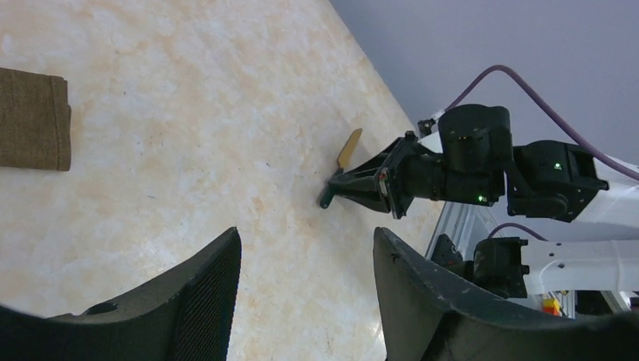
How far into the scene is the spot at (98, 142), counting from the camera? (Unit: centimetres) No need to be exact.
Roughly 34 centimetres.

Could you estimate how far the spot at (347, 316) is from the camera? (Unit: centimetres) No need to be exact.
Roughly 49 centimetres.

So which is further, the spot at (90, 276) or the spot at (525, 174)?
The spot at (525, 174).

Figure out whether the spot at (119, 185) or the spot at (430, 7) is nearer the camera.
The spot at (119, 185).

